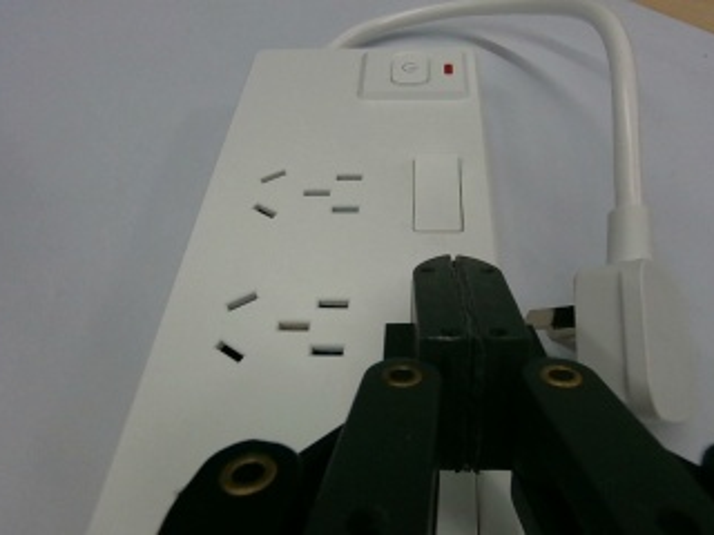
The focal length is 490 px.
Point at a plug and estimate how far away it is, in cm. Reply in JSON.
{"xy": [630, 331], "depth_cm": 10.4}
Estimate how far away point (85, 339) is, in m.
0.146
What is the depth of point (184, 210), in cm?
17.5
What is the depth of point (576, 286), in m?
0.115
